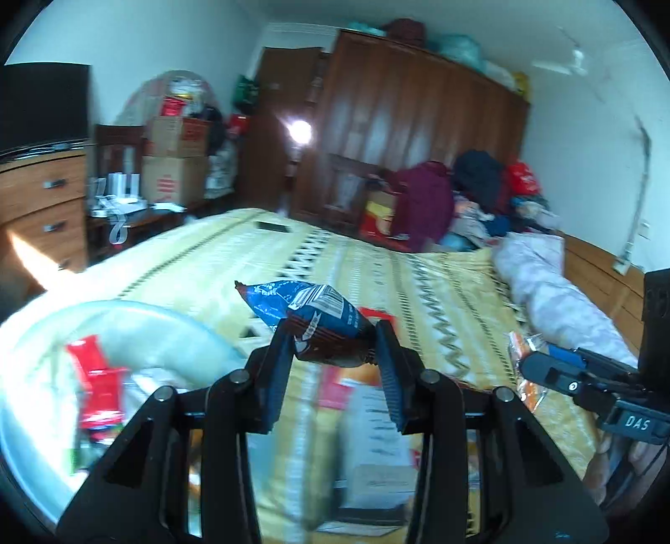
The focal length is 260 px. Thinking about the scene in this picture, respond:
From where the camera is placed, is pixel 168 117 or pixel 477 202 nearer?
pixel 168 117

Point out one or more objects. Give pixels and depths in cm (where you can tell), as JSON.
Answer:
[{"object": "pale bag", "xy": [158, 380]}, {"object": "blue snack packet", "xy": [310, 312], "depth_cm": 10.9}, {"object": "yellow bedspread", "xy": [419, 268], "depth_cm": 120.3}]

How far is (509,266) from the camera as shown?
1.019 m

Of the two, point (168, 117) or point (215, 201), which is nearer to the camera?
point (168, 117)

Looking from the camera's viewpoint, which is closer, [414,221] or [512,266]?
[512,266]

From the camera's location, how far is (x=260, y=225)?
1.113 m

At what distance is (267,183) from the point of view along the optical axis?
2.351 meters

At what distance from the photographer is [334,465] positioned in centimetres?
28.4

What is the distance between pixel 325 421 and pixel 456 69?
259.6cm

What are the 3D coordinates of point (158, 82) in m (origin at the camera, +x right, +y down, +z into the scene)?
(-1.157, -1.230, 1.077)

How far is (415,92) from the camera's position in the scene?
1.694m

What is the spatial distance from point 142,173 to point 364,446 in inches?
69.05

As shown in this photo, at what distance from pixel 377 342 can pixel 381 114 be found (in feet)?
7.044

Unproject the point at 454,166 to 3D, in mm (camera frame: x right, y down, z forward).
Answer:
(973, -796, 1758)

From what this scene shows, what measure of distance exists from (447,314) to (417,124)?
1.663 meters

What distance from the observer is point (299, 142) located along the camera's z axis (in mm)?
2134

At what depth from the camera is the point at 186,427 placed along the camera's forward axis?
6.2 cm

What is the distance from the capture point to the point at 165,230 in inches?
50.90
